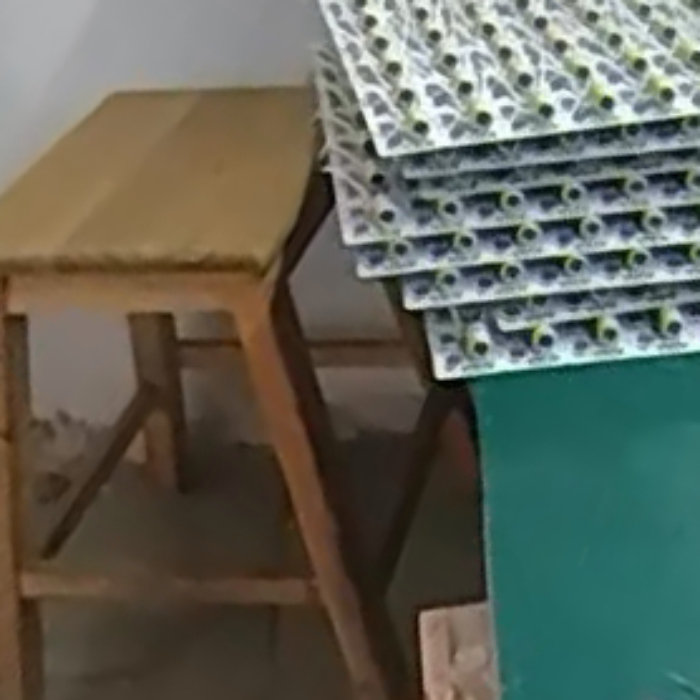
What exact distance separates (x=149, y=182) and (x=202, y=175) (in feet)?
0.142

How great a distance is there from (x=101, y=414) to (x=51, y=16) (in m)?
0.441

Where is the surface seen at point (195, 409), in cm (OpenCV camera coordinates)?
(-17.2, 6.6, 174.5)

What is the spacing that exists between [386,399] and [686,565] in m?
1.299

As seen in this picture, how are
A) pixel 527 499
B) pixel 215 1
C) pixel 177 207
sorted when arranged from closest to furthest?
pixel 527 499 → pixel 177 207 → pixel 215 1

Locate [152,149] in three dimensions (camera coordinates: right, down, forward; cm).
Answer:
(-16.5, -16.9, 130.7)

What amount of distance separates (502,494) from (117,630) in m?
1.057

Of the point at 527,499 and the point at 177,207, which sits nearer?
the point at 527,499

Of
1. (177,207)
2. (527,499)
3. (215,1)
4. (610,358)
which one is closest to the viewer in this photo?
(527,499)

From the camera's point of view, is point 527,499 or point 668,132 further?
point 668,132

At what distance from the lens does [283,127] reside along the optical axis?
132.2 cm

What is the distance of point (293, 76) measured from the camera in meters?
1.441

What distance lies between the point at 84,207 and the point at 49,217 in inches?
1.13

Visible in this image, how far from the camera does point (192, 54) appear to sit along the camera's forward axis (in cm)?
150.3

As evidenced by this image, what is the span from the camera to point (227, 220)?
1206mm

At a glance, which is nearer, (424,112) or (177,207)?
(424,112)

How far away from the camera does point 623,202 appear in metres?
0.544

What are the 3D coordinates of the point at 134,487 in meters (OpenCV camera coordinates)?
(-0.242, 0.155, 1.768)

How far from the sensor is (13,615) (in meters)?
1.366

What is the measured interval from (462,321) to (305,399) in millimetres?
763

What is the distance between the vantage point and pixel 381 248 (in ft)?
1.770

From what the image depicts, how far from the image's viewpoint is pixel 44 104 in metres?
1.619

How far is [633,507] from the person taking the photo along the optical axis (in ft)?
1.509
